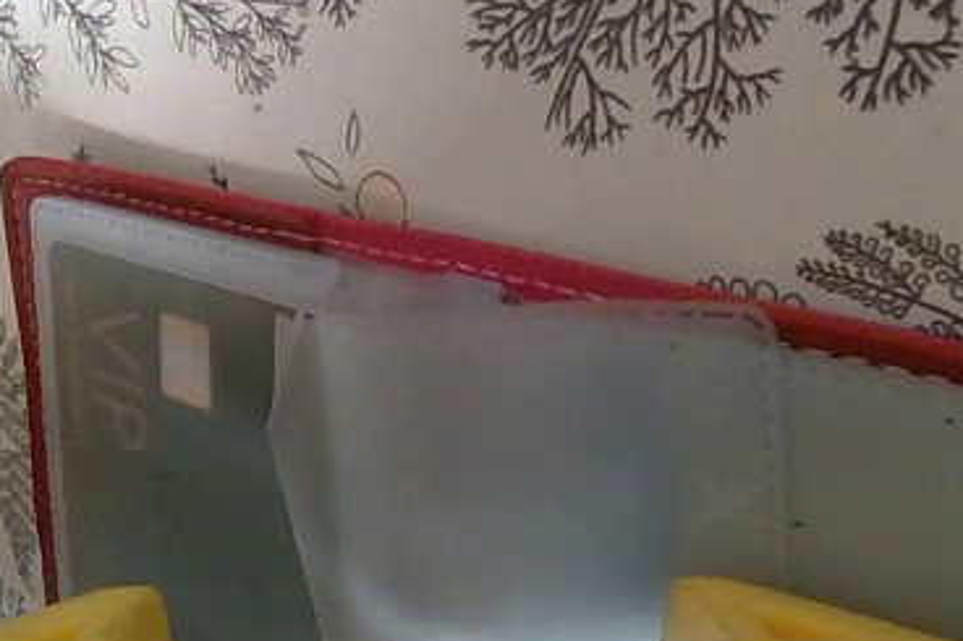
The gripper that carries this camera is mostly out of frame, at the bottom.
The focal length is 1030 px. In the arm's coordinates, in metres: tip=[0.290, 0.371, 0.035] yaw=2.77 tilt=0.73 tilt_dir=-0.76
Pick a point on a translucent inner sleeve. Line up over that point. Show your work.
Translucent inner sleeve: at (529, 555)
Where the gripper would land: (484, 583)
Gap right in the picture: about 0.004 m
Gap up in the picture: about 0.004 m
Picture right, in the arm's axes = (cos(yaw), sin(yaw)) = (cos(2.77), sin(2.77)) = (-0.932, 0.363)
Picture up, in the arm's axes = (-sin(yaw), cos(yaw)) = (-0.363, -0.932)
Move = gap right * picture right + gap up * picture up = 0.004 * (-0.932, 0.363) + 0.004 * (-0.363, -0.932) = (-0.005, -0.002) m
Target = tip + move = (0.290, 0.371) + (-0.005, -0.002) = (0.285, 0.369) m
Distance to move = sqrt((-0.005)^2 + (-0.002)^2) = 0.005 m
Already lined up (within 0.02 m)? 0.005 < 0.02, so yes
